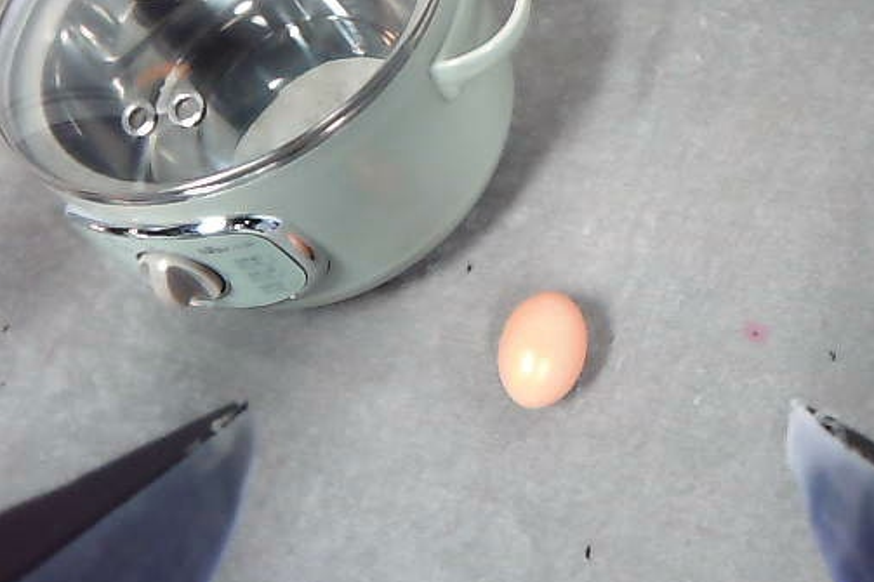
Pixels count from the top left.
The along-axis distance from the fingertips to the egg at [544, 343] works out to 0.219 m.
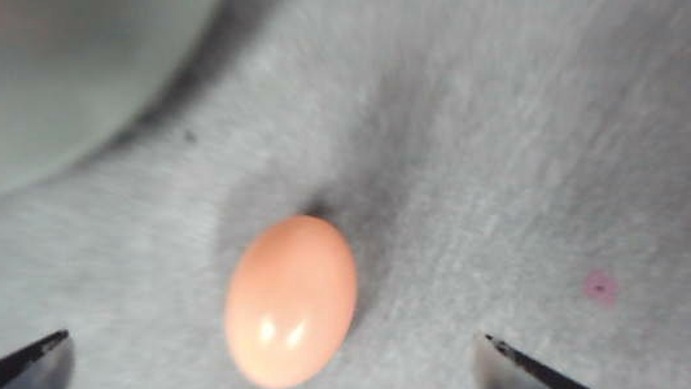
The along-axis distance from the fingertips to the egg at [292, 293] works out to 0.052 m.
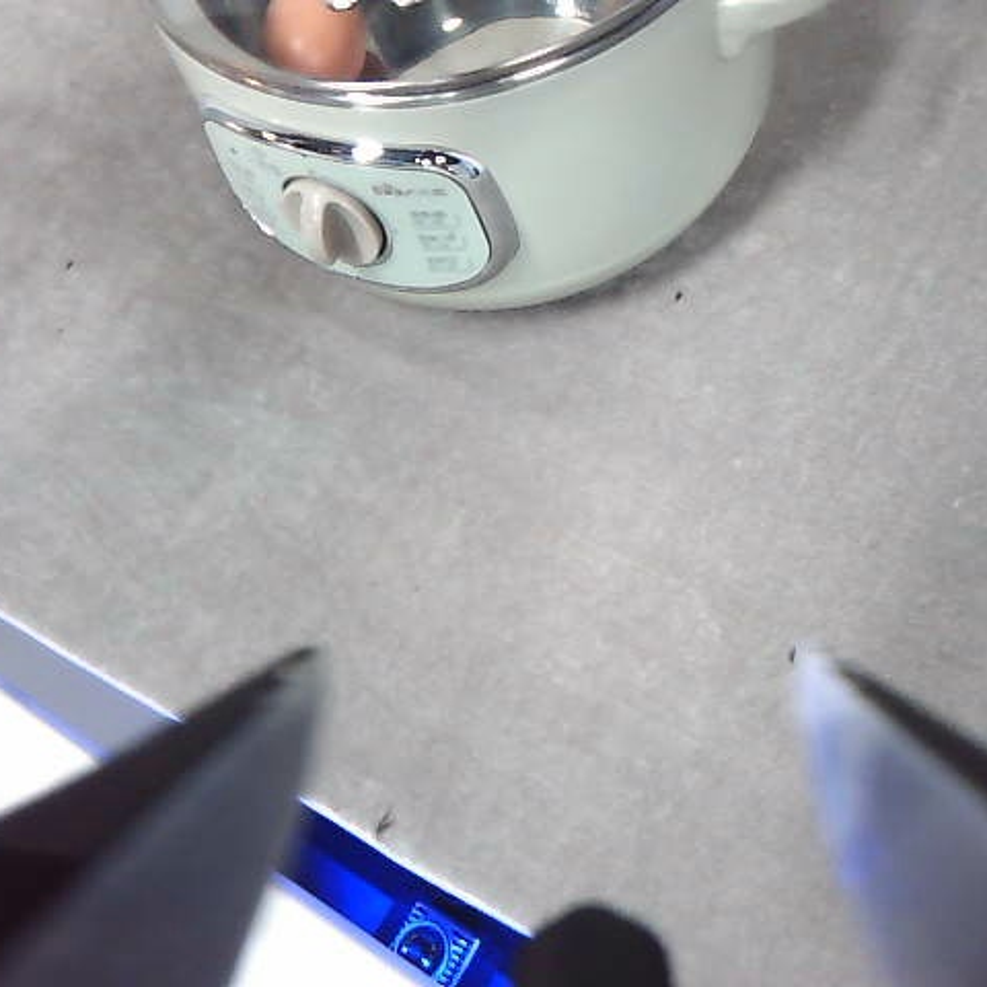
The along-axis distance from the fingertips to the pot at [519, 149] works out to 0.218 m.
